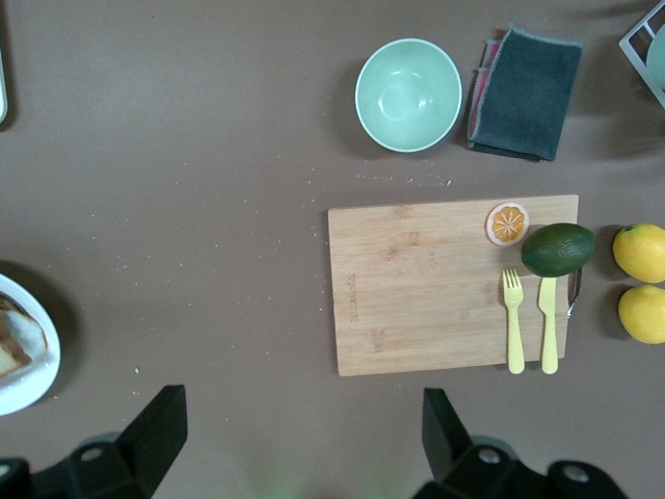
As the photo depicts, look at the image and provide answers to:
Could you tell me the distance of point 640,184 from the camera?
530mm

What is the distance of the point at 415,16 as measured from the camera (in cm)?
47.3

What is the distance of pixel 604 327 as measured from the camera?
0.579 m

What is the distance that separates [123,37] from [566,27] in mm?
530

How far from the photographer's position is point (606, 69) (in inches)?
19.47

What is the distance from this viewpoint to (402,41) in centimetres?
43.3

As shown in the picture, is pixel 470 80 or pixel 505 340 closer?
pixel 470 80

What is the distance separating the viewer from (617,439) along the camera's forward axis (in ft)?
2.052

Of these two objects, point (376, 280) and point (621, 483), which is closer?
point (376, 280)

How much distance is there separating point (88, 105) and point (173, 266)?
22.0 centimetres

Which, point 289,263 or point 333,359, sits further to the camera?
point 333,359

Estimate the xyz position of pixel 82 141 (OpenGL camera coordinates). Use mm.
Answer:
(-312, 135, -492)

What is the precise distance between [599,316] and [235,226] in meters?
0.528

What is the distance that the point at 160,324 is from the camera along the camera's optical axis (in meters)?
0.553

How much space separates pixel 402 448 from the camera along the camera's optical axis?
0.615 metres

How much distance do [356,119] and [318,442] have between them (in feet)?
1.542

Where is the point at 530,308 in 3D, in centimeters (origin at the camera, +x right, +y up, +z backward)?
(26.9, -7.9, -55.2)

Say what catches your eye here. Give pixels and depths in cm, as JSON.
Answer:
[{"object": "plate", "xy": [26, 379], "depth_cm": 53.4}]
